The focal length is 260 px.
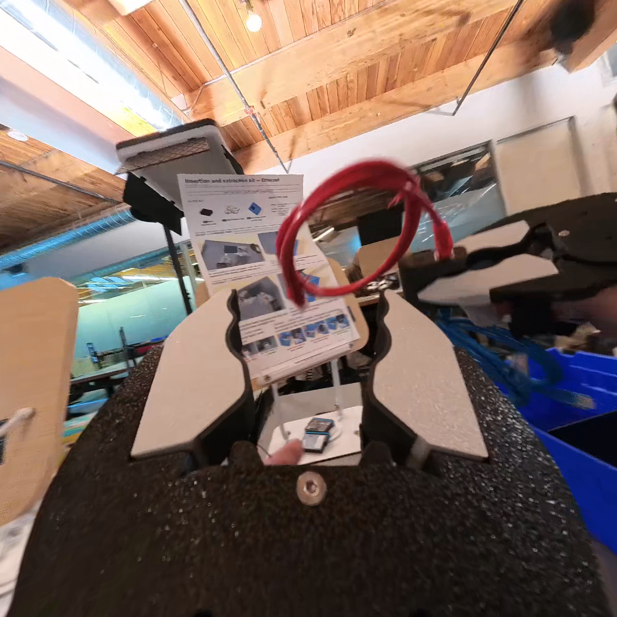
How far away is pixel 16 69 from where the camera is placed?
1588 millimetres

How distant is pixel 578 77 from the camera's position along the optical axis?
3265 millimetres

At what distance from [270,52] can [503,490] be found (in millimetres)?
3643

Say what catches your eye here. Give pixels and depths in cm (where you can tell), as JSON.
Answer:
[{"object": "stand", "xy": [361, 316], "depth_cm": 60.3}, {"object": "red coil", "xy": [344, 230]}, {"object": "switch", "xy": [430, 267], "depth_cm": 21.9}, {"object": "blue bin", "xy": [567, 400], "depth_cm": 23.8}]

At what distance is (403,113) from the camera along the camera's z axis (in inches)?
140.64

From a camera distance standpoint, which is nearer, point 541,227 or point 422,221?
point 541,227

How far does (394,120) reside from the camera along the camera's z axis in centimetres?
363.6

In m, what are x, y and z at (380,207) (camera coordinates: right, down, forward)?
(1.147, -1.607, 4.117)

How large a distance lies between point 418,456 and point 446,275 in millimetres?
192

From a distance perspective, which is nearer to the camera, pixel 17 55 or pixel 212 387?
pixel 212 387

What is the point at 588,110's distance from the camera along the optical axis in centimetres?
328.5

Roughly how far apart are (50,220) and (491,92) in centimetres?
694.9

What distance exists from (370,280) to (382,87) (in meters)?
4.44

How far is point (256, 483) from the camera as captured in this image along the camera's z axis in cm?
5.0

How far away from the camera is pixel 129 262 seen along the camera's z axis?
4.58m

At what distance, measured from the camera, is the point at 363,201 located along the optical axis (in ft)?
13.83

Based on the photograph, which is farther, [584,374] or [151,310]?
[151,310]

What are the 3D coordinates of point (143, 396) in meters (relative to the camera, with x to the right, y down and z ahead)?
(-0.045, 0.024, 0.071)
